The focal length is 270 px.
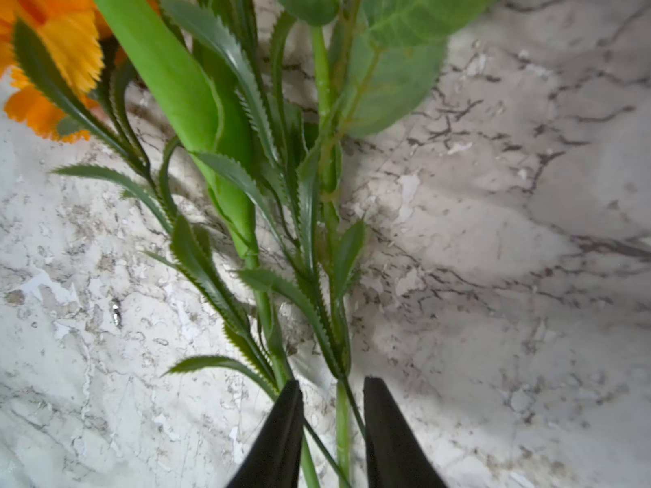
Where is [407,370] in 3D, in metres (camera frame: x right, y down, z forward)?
(0.033, 0.047, 0.110)

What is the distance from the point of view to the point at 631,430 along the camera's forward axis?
0.302ft

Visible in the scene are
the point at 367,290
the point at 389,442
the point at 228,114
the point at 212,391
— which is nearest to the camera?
the point at 389,442

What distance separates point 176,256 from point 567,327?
0.134 m

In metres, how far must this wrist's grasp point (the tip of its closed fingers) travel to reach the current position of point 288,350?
0.033

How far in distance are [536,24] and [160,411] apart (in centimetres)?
22.4

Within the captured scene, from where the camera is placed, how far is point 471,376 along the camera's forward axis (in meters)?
0.104

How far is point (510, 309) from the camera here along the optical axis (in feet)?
0.318

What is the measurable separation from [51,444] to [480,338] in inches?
10.31

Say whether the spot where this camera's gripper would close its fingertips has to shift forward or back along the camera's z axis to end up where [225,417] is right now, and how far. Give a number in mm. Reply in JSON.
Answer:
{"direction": "forward", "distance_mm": 42}

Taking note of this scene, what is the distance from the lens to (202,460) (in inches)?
5.74

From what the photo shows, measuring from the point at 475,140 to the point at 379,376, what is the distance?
0.091 meters

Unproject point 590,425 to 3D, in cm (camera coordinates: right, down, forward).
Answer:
(9.3, 5.9, 9.5)

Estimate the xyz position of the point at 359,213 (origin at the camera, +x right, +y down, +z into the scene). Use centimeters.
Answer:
(1.3, -1.1, 10.6)

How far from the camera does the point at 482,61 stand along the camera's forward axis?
8.9 cm

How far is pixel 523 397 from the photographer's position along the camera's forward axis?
100 millimetres

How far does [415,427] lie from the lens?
0.369 ft

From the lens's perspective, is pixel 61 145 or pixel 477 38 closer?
pixel 477 38

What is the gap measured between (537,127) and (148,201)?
155mm

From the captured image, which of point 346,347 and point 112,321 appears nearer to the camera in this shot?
point 346,347

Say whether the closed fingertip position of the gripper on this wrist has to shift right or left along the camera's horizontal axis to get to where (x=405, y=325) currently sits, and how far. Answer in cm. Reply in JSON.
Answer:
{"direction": "right", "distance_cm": 3.0}

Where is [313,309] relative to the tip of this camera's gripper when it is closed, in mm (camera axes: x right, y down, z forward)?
(-5, -30, -4)

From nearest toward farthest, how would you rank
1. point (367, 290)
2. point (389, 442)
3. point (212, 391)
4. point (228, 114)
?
point (389, 442) → point (228, 114) → point (367, 290) → point (212, 391)

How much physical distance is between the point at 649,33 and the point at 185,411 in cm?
22.6

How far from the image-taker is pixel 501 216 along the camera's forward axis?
9.3cm

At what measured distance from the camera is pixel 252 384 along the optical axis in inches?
5.14
